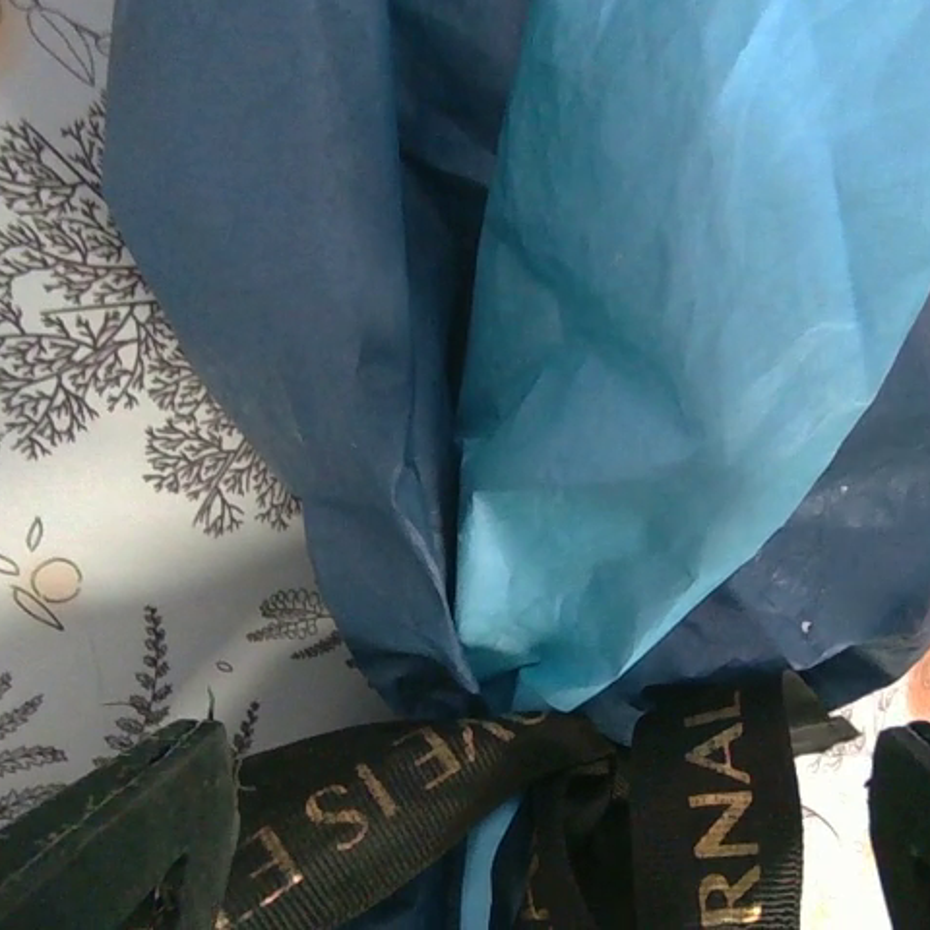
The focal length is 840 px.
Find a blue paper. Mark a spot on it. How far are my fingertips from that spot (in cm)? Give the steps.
Where the fingertips would meet: pixel (556, 766), depth ≈ 9.5 cm
Blue paper: pixel (806, 221), depth ≈ 9.1 cm
Forward = object depth − fingertip depth = 9.1 − 9.5 = -0.4 cm
Right of the fingertips ≈ 2.7 cm
Down from the fingertips ≈ -6.1 cm
Total distance = √(forward² + right² + down²) = √((-0.4)² + 2.7² + (-6.1)²) = 6.7 cm
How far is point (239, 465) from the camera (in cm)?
15.3
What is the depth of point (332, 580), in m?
0.137
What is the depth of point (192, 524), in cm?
14.8
